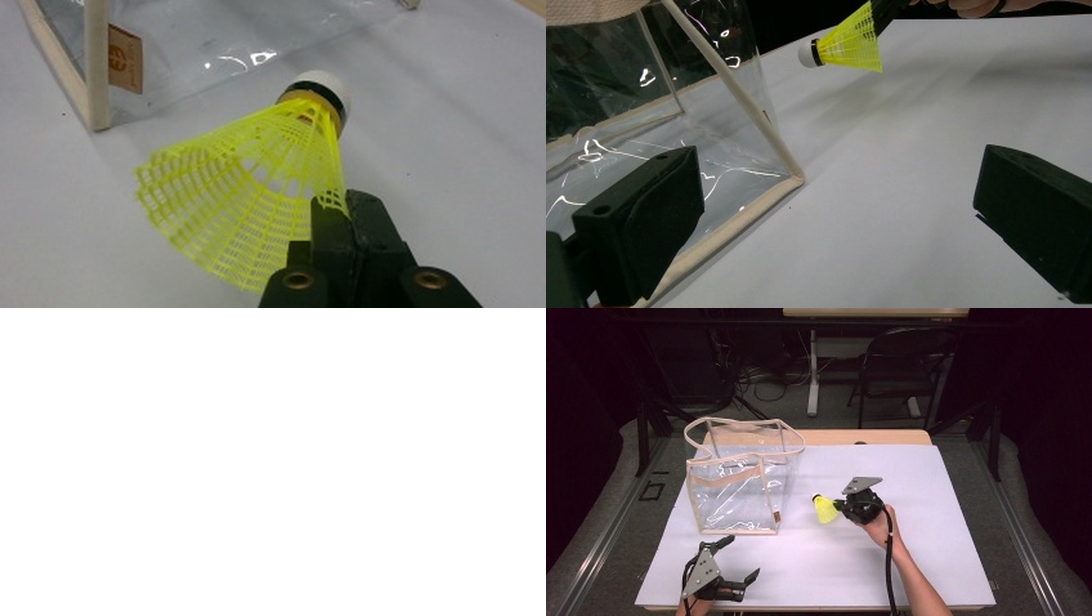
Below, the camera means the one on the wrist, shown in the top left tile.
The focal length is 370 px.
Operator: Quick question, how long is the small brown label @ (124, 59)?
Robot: Estimated 0.030 metres.
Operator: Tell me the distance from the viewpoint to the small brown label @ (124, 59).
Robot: Somewhere near 0.187 metres.
